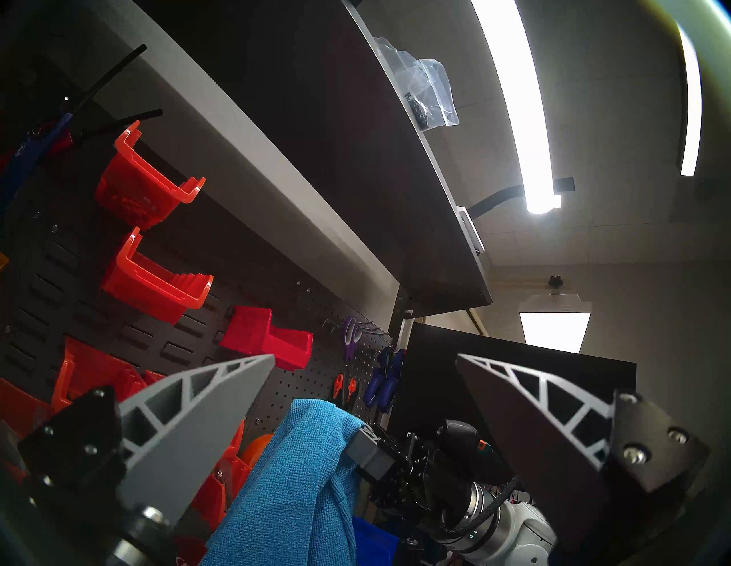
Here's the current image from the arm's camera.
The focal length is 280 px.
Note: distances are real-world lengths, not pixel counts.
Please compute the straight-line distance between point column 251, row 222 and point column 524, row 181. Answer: 0.683 m
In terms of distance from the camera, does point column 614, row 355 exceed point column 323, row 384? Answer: yep
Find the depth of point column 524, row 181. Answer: 0.651 m
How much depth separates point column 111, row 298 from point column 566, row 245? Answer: 1.863 m
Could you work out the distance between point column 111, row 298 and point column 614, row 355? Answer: 2.801 m
